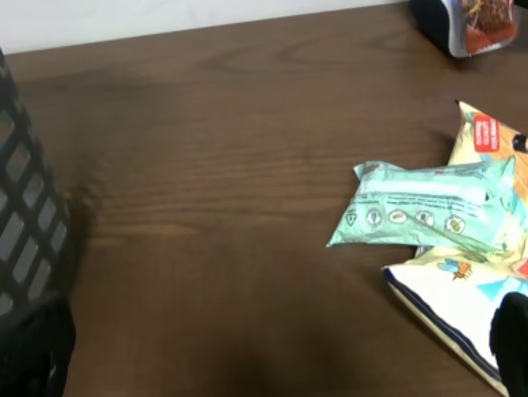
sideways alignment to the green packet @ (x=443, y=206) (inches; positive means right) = 4.2
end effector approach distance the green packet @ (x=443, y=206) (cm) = 17.2
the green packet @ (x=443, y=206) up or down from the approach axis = down
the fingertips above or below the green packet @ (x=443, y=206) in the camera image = below
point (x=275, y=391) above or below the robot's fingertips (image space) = below
